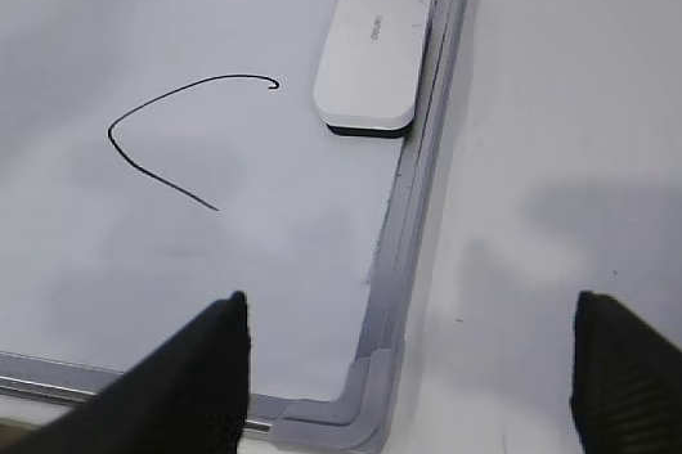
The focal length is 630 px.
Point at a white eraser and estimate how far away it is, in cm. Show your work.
Position in the image: (373, 52)
Opposite edges: (323, 50), (419, 66)
Size in the image = √((419 - 323)² + (66 - 50)²) = 97 px
Physical size ≈ 6.1 cm
Distance = focal length × physical size / size in the image = 630 × 6.1 / 97 = 39.6 cm
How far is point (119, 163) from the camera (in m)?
0.381
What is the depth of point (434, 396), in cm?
30.5
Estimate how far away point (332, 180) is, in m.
0.369
